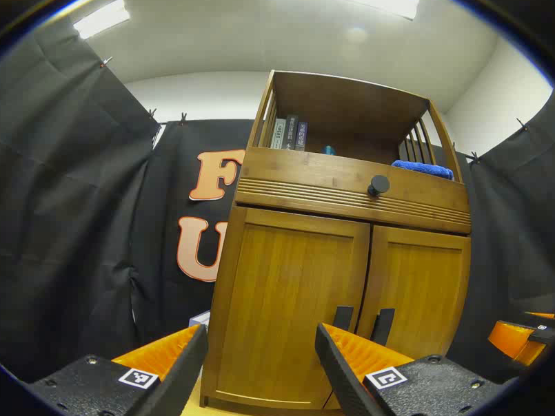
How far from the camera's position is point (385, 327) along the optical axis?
31.8 cm

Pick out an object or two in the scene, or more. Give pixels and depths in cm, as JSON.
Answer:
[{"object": "shoe cabinet", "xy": [338, 195], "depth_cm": 42.0}]

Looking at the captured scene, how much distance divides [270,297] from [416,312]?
0.304 m

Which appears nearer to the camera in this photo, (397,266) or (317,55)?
(397,266)

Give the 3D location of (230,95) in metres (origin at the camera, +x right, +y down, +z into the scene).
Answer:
(-0.393, -1.136, 1.686)

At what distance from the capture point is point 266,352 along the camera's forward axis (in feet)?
1.077

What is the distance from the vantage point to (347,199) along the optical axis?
41.6cm

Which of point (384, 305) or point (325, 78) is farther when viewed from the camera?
point (325, 78)

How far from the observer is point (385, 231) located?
0.394 m

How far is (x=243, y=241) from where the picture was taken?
1.298 ft

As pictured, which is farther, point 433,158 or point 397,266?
point 433,158

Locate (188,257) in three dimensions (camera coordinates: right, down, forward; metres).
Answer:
(-0.406, 0.257, 0.927)

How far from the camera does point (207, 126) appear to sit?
3.874ft

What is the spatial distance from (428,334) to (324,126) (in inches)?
36.07

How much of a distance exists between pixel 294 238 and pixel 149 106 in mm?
2239

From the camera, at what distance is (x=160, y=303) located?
35.55 inches

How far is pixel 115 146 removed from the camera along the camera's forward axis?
826 millimetres
